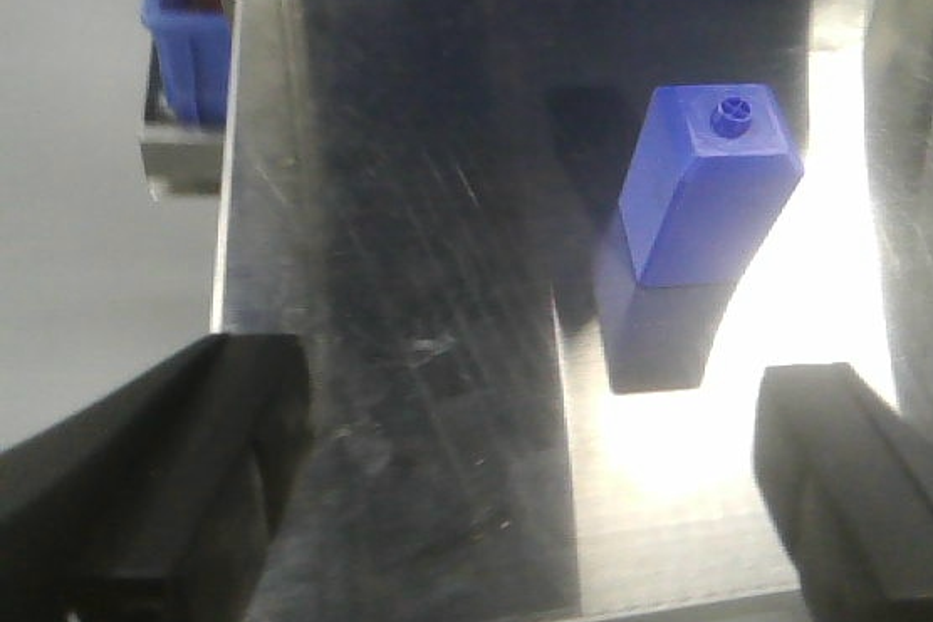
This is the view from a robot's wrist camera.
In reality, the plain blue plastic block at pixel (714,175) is 7 cm wide.
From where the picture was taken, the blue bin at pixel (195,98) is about 105 cm away.
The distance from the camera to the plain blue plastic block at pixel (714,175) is 28 cm.
